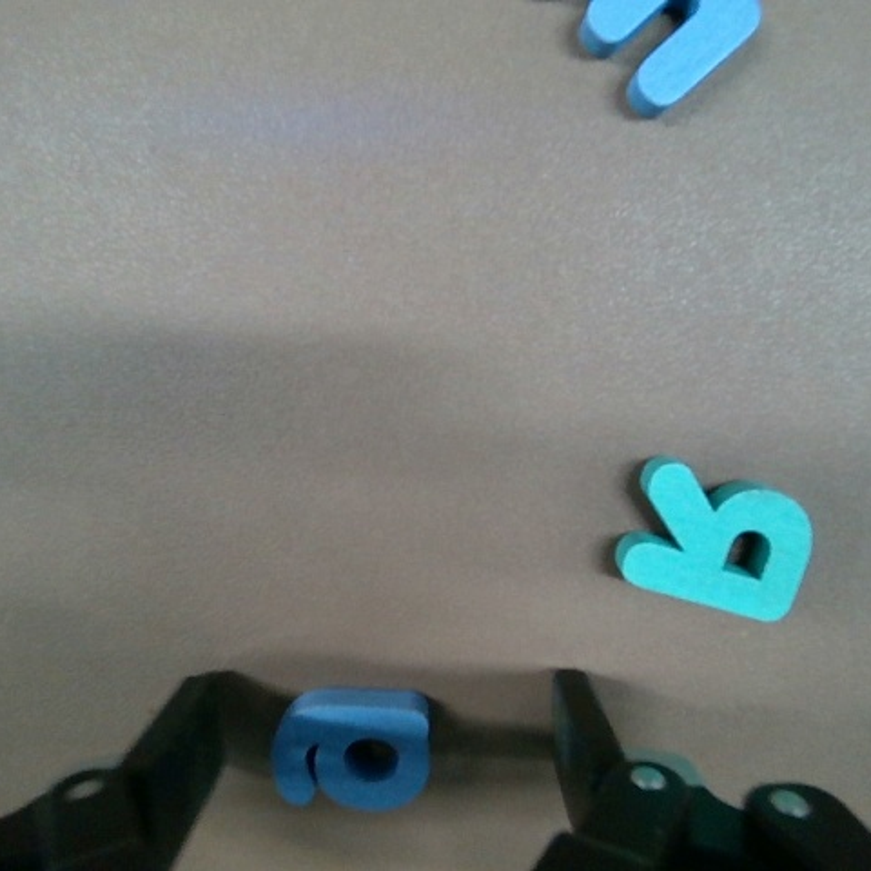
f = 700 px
Q: Find a blue letter. Give the pixel, then the depth in meters.
A: <354, 746>, 0.15 meters
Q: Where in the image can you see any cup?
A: Cup not visible.
